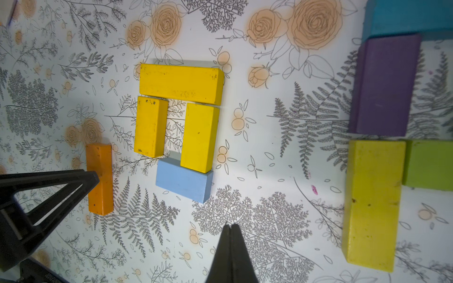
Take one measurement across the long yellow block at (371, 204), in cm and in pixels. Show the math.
Real span ~ 8.9 cm
Endpoints: (367, 266), (377, 140)
Span in pixels = sqrt((377 - 367)**2 + (266 - 140)**2) = 126 px
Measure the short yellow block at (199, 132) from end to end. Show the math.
Real span ~ 6.0 cm
Endpoints: (194, 170), (203, 105)
Span in pixels = sqrt((203 - 194)**2 + (170 - 105)**2) = 66 px
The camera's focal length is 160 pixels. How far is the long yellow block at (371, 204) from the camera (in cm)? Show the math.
Depth = focal length * real span / span in pixels = 160 * 8.9 / 126 = 11.3 cm
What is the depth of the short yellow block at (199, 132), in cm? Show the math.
Depth = focal length * real span / span in pixels = 160 * 6.0 / 66 = 14.5 cm
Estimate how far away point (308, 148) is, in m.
0.14
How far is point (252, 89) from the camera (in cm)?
14.9
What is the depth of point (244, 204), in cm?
16.1
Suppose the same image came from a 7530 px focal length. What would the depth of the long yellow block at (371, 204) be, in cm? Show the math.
Depth = focal length * real span / span in pixels = 7530 * 8.9 / 126 = 531.9 cm
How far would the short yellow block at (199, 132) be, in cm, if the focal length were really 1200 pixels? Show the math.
Depth = focal length * real span / span in pixels = 1200 * 6.0 / 66 = 109.1 cm
